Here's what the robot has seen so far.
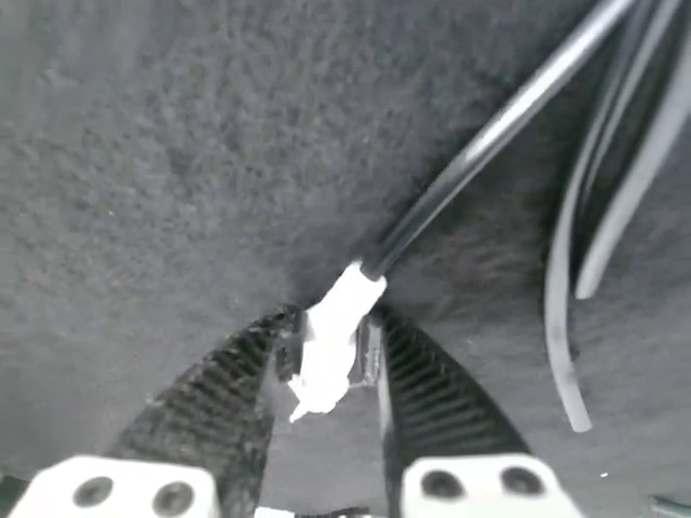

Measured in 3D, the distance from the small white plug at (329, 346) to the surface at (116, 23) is 7.9 cm.
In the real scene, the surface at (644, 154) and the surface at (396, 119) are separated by 4.0 cm, point to point.
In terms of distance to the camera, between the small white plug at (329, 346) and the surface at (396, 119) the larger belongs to the small white plug at (329, 346).
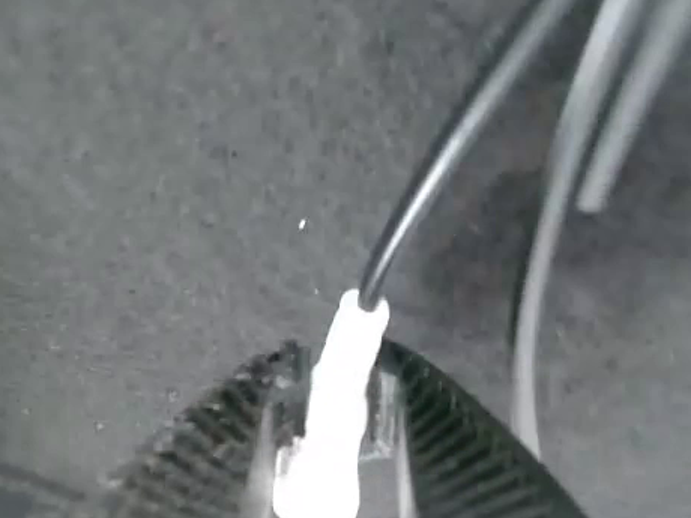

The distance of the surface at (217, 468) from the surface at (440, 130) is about 6.6 cm.
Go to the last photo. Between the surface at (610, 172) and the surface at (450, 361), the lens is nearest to the surface at (610, 172).
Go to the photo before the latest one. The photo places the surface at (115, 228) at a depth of 10.4 cm.
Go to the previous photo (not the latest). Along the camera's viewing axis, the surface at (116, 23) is 6.9 cm out.
